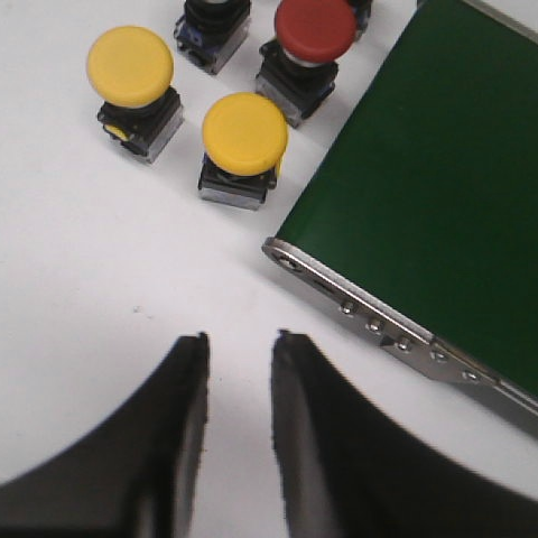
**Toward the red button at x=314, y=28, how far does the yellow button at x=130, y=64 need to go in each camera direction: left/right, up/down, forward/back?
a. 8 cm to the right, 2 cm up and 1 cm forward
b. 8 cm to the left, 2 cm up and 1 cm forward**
a. 8 cm to the right, 2 cm up and 1 cm forward

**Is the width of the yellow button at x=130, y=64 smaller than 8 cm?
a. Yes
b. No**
a. Yes

